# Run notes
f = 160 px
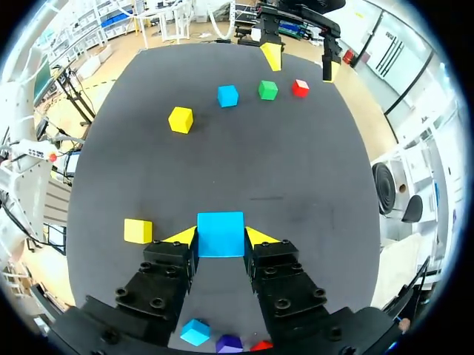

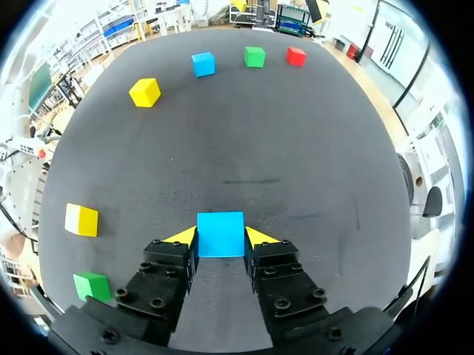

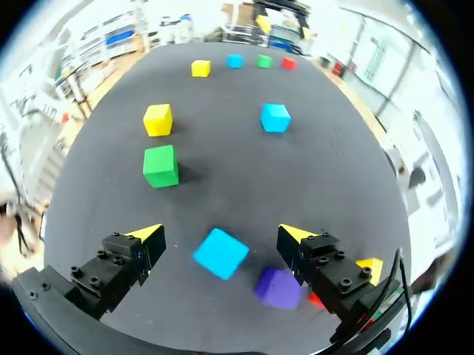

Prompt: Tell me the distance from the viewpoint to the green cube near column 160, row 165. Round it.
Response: 14 centimeters

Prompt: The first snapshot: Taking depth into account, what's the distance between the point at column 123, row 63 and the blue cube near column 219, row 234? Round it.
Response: 265 centimeters

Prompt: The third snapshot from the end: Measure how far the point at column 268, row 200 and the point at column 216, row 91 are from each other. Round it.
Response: 24 centimeters

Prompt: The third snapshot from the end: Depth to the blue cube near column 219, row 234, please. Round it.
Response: 9 centimeters

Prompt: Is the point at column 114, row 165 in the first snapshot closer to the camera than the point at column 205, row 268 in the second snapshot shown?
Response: No

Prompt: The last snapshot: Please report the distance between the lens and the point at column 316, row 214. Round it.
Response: 15 centimeters

